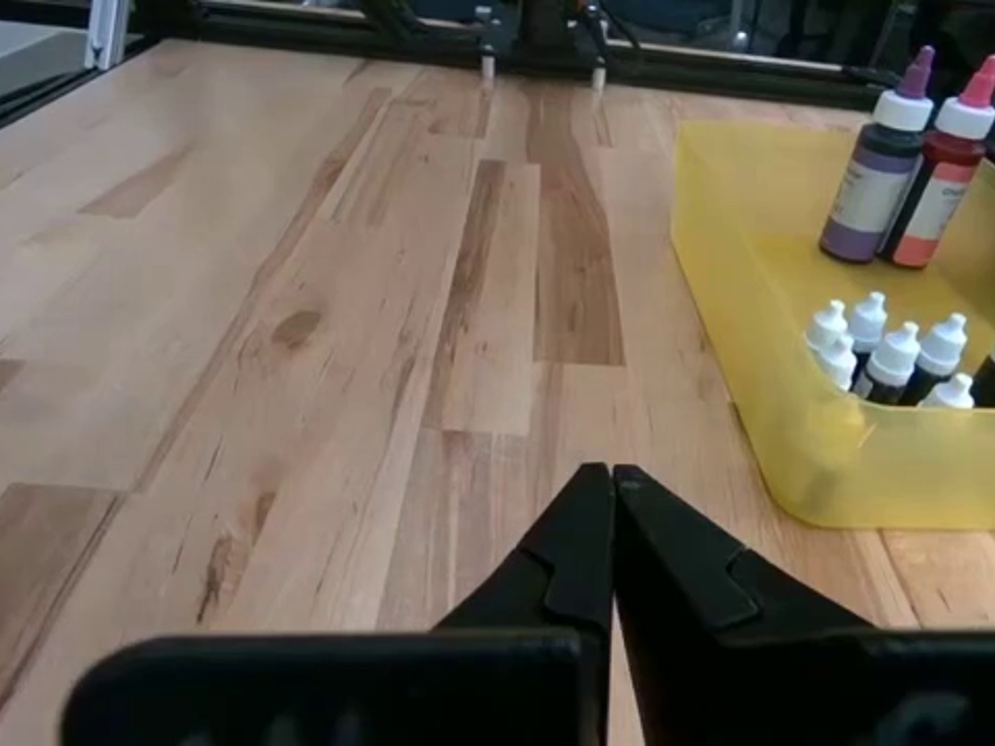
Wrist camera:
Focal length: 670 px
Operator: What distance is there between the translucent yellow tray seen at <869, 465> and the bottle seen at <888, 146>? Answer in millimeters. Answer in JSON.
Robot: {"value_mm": 227}
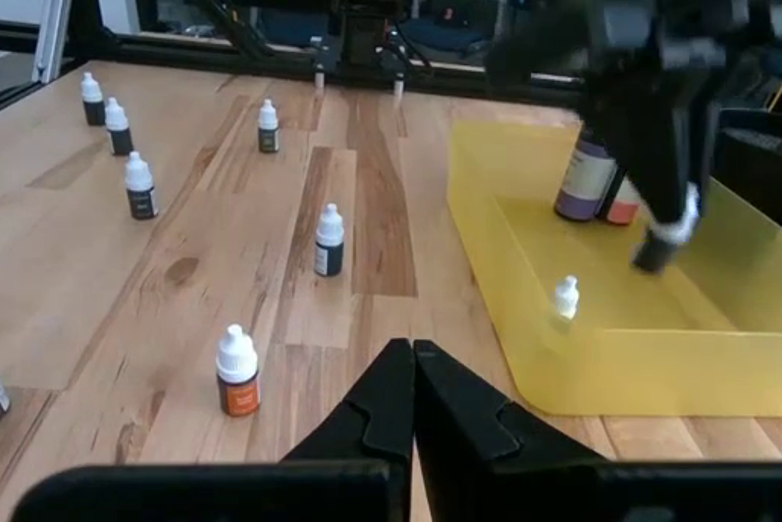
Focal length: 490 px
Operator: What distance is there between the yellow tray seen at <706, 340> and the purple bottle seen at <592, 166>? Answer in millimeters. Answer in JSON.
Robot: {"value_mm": 216}
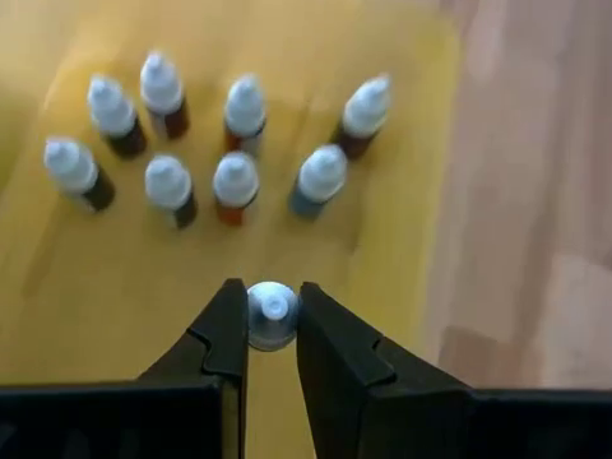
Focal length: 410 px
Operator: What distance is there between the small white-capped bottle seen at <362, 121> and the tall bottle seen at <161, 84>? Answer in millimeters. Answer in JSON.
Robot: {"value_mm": 85}
